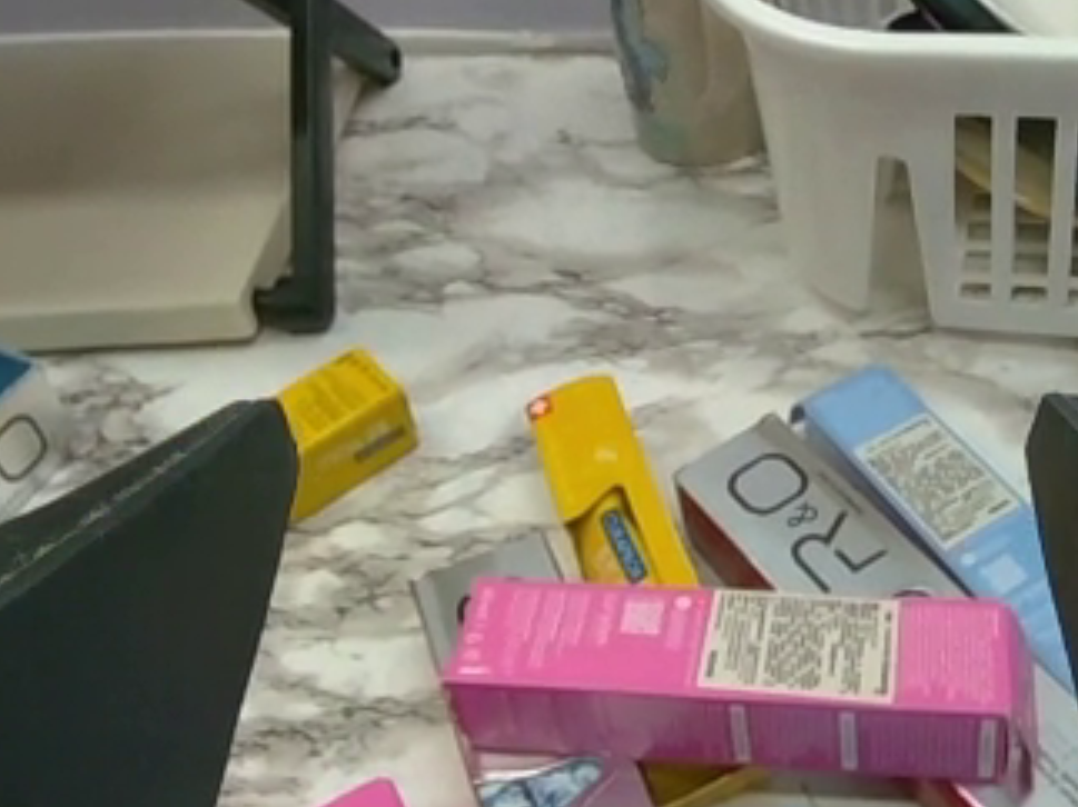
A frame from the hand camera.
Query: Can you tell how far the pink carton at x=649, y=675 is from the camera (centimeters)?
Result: About 36.7 centimeters
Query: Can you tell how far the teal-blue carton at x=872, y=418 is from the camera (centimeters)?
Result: About 48.7 centimeters
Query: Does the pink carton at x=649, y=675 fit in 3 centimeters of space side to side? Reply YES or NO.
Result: NO
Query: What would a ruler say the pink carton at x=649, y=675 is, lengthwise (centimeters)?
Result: About 16.2 centimeters
